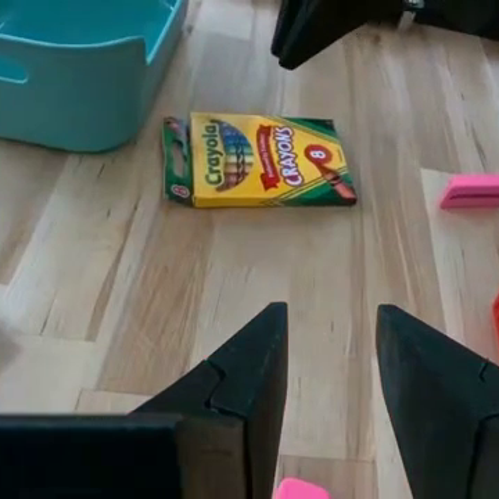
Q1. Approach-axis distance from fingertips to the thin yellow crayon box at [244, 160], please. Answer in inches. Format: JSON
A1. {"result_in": 8.2}

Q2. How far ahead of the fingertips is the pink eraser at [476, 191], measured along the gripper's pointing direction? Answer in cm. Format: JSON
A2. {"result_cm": 21.9}

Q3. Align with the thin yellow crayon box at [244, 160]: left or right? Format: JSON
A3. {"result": "left"}

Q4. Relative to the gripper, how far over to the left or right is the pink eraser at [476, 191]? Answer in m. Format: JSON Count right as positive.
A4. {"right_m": 0.120}

